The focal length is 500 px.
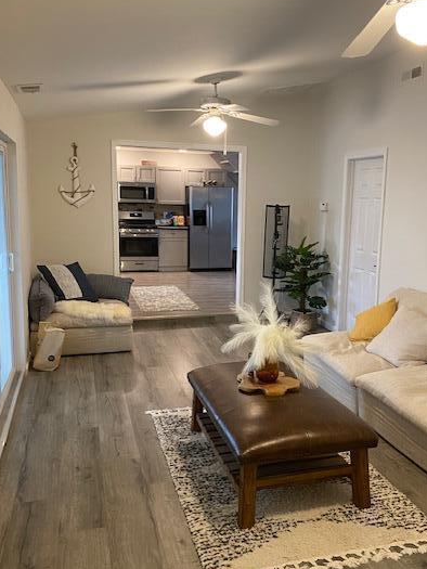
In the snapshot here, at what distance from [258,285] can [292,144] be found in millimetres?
1816

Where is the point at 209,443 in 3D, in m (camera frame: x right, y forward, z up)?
(-0.02, 2.86, -0.91)

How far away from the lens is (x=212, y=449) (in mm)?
2758

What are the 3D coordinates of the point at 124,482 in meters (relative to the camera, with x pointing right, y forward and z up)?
(-0.48, 2.71, -1.07)

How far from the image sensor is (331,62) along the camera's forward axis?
4.38 m

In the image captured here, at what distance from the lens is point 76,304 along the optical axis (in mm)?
4991

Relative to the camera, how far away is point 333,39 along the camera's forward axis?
11.6 ft

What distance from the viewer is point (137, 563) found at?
2.12 meters

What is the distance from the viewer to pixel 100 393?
397cm

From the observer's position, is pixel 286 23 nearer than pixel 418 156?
Yes

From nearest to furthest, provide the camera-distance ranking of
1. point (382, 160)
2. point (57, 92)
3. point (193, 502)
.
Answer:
point (193, 502) < point (57, 92) < point (382, 160)

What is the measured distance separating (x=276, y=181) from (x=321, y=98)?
1.11 metres

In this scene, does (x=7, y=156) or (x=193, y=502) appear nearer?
(x=193, y=502)

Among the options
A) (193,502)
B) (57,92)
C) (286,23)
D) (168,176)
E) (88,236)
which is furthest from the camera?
(168,176)

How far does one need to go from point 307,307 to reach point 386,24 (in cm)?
449

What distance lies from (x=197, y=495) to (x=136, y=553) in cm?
48

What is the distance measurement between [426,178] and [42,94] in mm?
3166

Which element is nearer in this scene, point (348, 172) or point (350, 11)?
point (350, 11)

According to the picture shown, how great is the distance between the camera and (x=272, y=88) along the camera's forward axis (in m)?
5.36

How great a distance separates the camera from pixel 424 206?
4155 millimetres

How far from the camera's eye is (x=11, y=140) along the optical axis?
3855mm

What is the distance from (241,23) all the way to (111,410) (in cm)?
267

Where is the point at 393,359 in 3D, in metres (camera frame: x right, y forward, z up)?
(1.27, 3.50, -0.52)
